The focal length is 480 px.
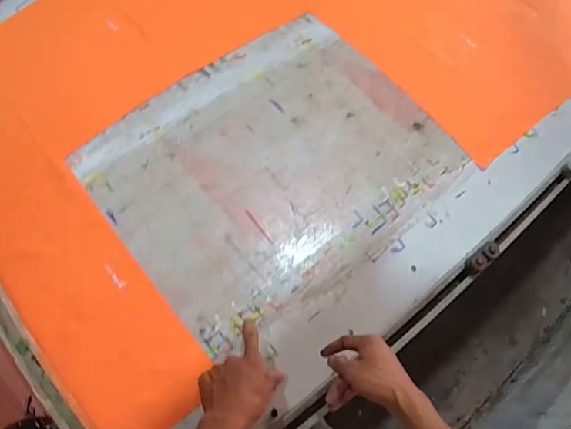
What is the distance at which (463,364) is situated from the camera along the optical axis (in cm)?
139.0

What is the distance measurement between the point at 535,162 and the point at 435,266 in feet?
1.08

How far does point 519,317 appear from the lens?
149.4cm

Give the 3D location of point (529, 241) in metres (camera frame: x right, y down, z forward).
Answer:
(0.948, 0.068, 1.680)

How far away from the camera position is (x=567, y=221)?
1.67 metres

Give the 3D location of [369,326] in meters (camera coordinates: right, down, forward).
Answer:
(0.127, 0.167, 0.693)

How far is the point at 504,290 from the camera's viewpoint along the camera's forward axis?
161.7 centimetres

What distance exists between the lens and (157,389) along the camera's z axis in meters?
0.61

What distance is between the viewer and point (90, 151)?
0.78 m

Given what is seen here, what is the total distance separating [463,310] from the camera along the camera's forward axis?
1.65 metres

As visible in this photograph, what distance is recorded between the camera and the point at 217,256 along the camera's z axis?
0.72 meters

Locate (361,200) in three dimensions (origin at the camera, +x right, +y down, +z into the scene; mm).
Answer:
(125, -25, 780)

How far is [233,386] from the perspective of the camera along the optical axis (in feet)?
1.82
